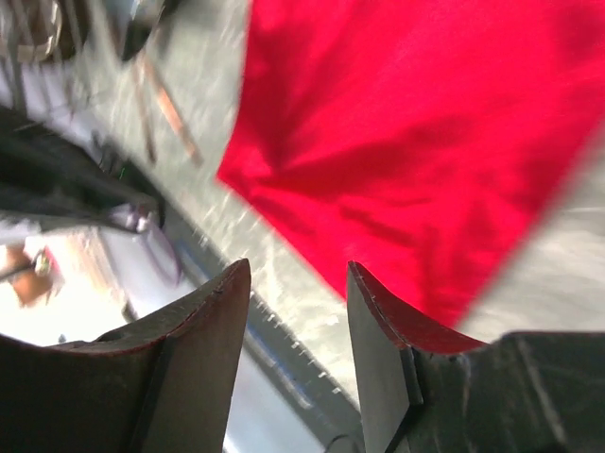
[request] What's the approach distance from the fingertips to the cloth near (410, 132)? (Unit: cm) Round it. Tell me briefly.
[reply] About 9 centimeters.
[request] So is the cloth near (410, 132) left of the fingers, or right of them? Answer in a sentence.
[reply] For the cloth near (410, 132), it's right.
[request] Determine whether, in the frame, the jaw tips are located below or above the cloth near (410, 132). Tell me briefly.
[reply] The jaw tips appear below the cloth near (410, 132) in the frame.
